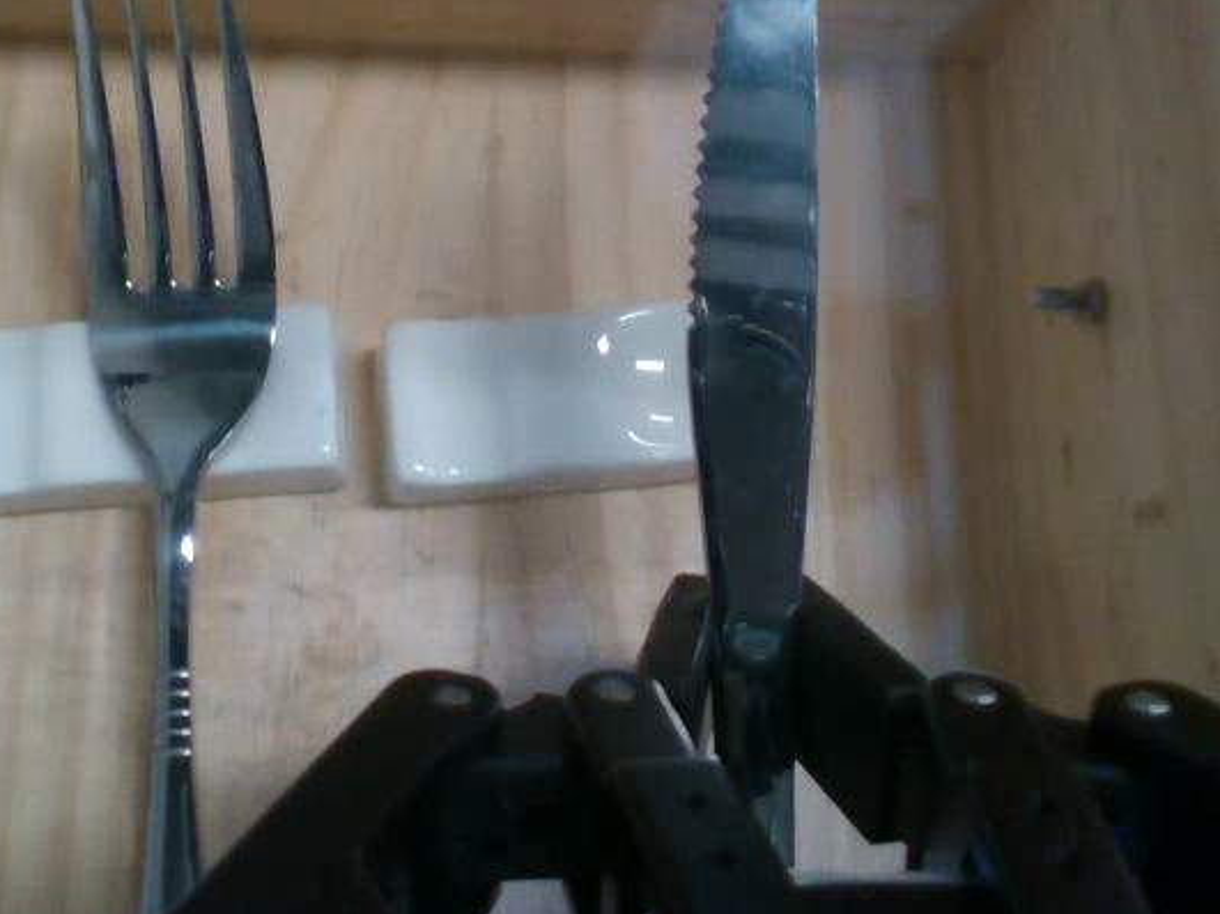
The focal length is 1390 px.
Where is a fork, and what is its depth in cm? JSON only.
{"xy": [180, 354], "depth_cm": 24.5}
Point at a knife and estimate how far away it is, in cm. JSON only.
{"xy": [752, 331], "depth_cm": 16.8}
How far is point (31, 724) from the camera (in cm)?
24.8
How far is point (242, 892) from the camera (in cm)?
10.7
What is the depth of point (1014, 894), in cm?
10.0
